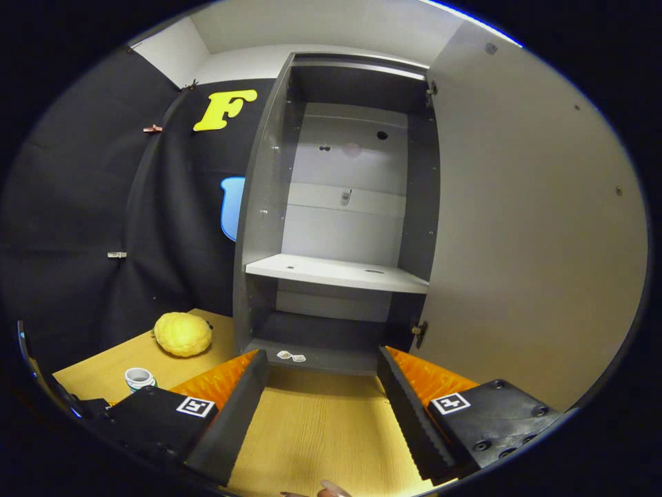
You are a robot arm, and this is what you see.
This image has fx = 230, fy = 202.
From the look of it, the surface at (256, 177) is 36 centimetres from the camera.
The tall grey cabinet located at (334, 207) lies at roughly 65 centimetres from the camera.
From the lens, the surface at (389, 184) is about 65 centimetres away.
The surface at (465, 244) lies at roughly 29 centimetres from the camera.
